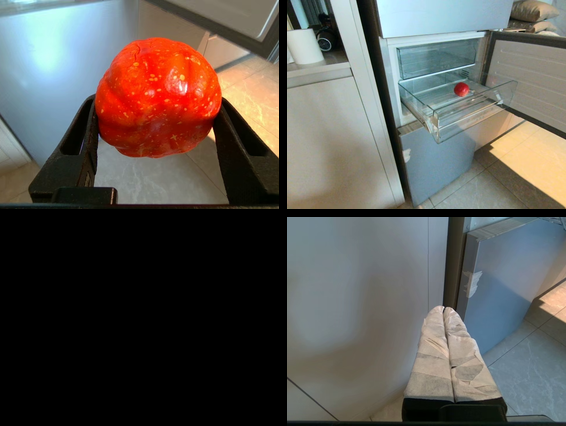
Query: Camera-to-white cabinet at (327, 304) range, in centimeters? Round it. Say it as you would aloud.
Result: forty-four centimetres
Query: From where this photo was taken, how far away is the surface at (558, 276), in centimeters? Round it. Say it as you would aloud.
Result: one hundred thirty-nine centimetres
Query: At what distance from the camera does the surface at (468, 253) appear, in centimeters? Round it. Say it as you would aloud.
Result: fifty-four centimetres
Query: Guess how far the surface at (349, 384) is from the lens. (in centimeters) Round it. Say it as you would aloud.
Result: sixty-eight centimetres
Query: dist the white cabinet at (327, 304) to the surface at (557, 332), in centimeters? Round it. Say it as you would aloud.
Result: one hundred thirty-nine centimetres
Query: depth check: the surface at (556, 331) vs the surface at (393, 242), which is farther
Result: the surface at (556, 331)
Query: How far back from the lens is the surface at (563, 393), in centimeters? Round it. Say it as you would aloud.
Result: ninety-nine centimetres
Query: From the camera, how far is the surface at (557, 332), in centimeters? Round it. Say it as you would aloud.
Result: one hundred twenty-seven centimetres
